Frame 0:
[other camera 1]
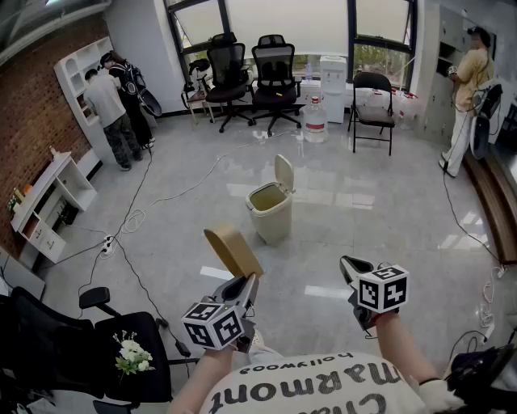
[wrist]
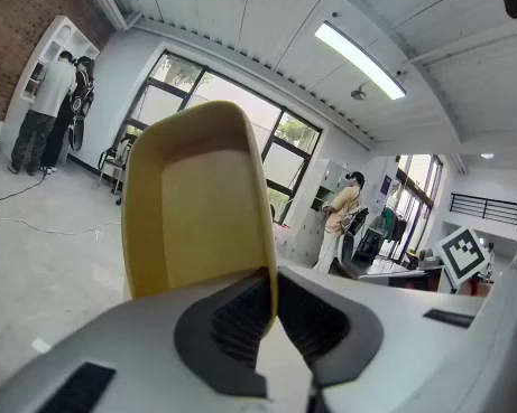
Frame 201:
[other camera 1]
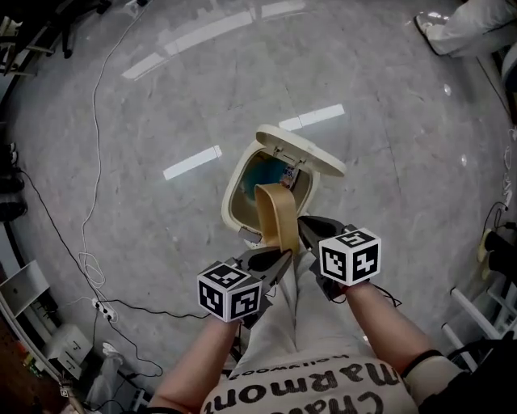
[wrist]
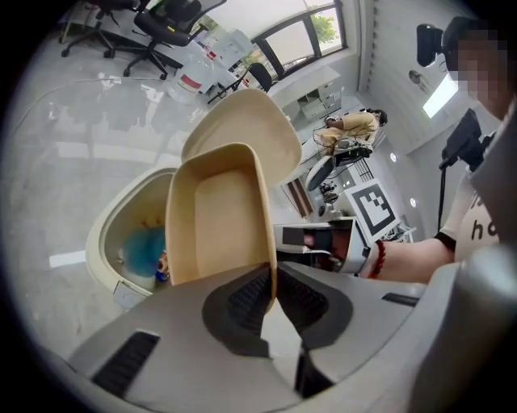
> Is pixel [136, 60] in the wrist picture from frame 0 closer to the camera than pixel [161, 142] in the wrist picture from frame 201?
No.
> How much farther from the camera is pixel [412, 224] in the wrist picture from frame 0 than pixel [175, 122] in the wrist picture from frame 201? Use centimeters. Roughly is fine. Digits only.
377
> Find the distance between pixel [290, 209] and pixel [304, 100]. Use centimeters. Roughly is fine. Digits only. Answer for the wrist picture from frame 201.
191
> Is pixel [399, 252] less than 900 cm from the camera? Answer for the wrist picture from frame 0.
Yes.
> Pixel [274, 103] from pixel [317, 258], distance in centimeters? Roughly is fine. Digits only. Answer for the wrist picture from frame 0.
288
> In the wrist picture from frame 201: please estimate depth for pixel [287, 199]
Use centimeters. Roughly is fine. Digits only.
210
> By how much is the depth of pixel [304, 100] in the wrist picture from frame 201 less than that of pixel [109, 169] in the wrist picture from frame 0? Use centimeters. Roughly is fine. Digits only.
44
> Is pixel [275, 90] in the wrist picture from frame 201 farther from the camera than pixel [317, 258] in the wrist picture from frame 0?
No.
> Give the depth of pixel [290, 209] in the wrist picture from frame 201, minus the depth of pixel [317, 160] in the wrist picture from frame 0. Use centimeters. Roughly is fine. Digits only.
-80
